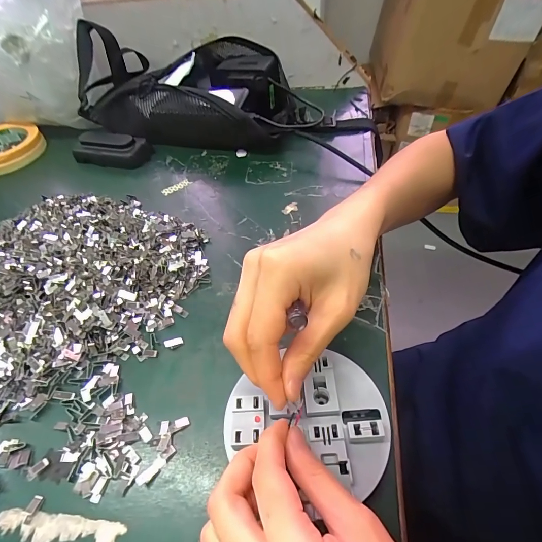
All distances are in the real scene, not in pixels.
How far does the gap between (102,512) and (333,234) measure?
0.22m

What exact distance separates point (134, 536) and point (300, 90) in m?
0.58

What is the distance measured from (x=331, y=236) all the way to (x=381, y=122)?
1.46m

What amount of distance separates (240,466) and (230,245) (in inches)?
8.21

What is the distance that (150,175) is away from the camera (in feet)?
1.43

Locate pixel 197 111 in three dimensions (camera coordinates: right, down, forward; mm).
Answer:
(-92, -197, 421)

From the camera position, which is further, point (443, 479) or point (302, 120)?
point (302, 120)

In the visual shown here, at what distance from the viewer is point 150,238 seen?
331 millimetres

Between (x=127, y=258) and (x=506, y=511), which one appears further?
(x=127, y=258)

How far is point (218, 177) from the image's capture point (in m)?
0.42

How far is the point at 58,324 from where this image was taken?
0.917 ft

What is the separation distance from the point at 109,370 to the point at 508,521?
0.999 feet

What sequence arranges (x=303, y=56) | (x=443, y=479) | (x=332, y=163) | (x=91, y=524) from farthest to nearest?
(x=303, y=56) → (x=332, y=163) → (x=443, y=479) → (x=91, y=524)

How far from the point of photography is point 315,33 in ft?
1.62

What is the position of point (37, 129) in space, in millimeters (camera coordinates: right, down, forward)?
(-351, -213, 510)

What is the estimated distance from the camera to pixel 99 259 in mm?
320

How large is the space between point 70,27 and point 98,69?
55mm

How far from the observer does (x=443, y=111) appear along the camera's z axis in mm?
1267

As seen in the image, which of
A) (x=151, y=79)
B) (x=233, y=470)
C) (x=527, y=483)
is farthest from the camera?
(x=151, y=79)

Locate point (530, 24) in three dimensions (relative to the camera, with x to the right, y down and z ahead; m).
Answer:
(0.820, -0.780, 1.073)

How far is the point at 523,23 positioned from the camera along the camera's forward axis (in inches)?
41.88

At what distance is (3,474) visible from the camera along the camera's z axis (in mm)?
223

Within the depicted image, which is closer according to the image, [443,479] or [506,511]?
[506,511]
